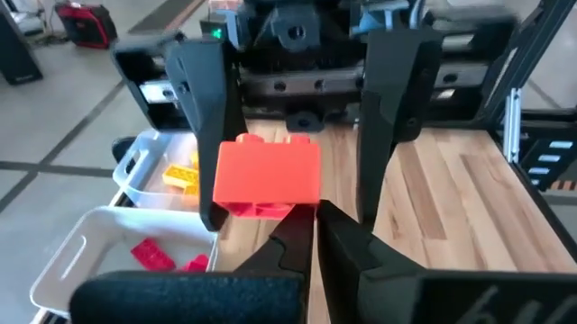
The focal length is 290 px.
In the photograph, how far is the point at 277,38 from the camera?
13.5 centimetres

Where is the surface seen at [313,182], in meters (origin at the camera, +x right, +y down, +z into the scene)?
(0.008, 0.006, 0.100)

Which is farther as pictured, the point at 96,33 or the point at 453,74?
the point at 96,33

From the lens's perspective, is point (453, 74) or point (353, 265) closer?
point (353, 265)

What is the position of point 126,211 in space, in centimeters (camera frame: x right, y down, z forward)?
(-23.2, 6.7, 41.0)

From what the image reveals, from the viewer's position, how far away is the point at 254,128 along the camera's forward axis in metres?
0.672

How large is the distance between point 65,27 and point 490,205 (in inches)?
152.93

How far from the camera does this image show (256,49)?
0.144 m

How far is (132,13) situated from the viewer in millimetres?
3536

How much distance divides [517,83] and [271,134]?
0.515m

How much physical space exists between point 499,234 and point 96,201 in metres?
1.794

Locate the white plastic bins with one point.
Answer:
(63,262)

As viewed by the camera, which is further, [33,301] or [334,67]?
[33,301]

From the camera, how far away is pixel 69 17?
284.7 cm

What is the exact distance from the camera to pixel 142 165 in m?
0.531

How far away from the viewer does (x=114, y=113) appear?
2182 mm

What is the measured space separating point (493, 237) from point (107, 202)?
5.710 feet

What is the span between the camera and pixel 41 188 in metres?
1.649

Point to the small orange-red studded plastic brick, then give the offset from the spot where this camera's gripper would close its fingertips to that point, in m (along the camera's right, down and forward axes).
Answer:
(268,175), offset (-0.018, -0.015, -0.008)
